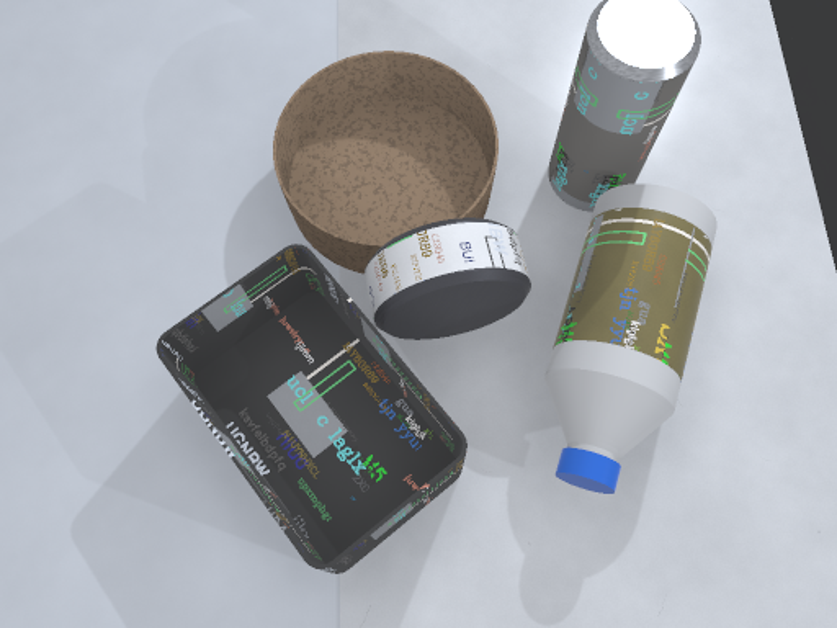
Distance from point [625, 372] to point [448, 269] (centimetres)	9.8
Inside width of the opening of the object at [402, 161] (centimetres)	12.6
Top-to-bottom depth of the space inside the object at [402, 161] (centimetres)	4.0
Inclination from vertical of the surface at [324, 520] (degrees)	90
